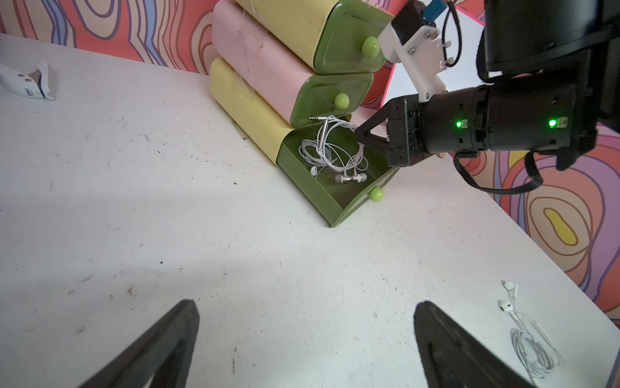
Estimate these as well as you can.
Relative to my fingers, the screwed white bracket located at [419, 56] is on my right.
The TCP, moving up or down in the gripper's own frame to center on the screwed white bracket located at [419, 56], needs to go 4.1 inches up.
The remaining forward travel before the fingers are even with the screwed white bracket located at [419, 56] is 8.1 inches.
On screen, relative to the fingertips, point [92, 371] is lower.
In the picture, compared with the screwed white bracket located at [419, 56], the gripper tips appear lower.
